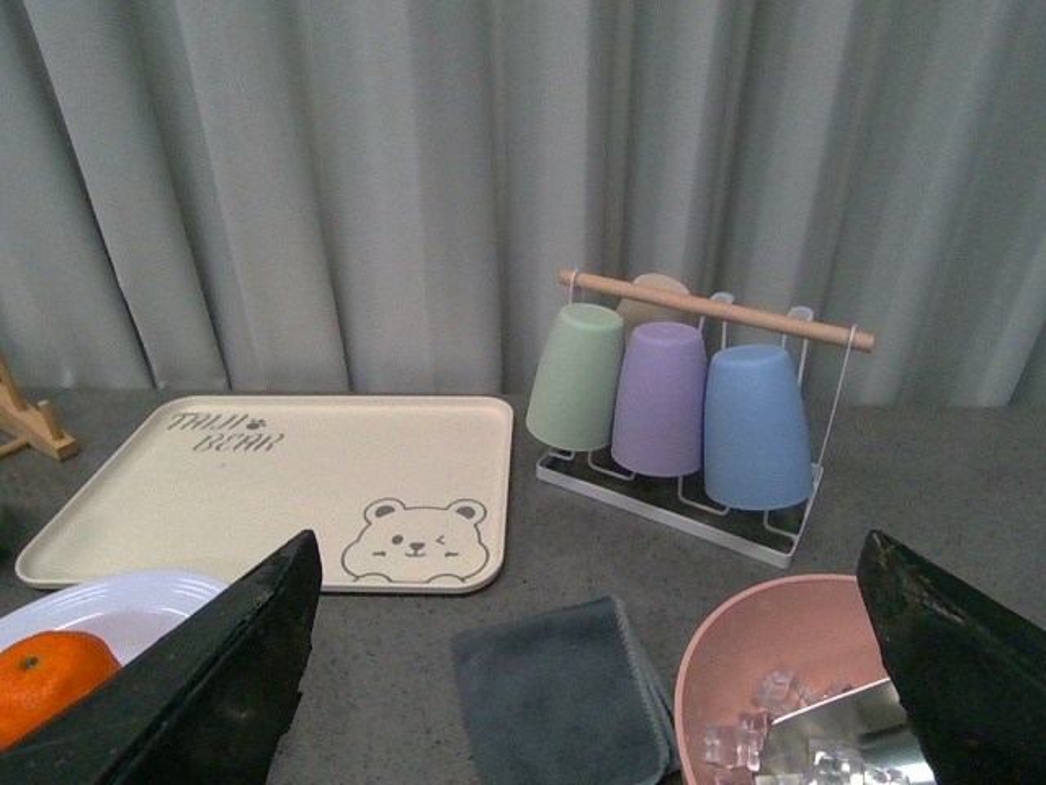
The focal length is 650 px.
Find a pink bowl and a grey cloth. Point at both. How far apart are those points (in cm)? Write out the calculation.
Pink bowl: pixel (804, 625), depth ≈ 37.3 cm
Grey cloth: pixel (564, 699), depth ≈ 40.0 cm
Difference across the image ≈ 14.7 cm
Depth difference = 40.0 - 37.3 = 2.7 cm
Straight-line distance = √(difference across the image² + depth difference²) = √(14.7² + 2.7²) = 14.9 cm
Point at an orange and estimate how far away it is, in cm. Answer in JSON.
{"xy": [49, 669], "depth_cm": 34.9}
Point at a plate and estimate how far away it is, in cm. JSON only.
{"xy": [133, 609], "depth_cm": 43.9}
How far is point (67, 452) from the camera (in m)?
0.642
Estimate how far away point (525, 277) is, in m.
0.699
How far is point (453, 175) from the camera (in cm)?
62.2
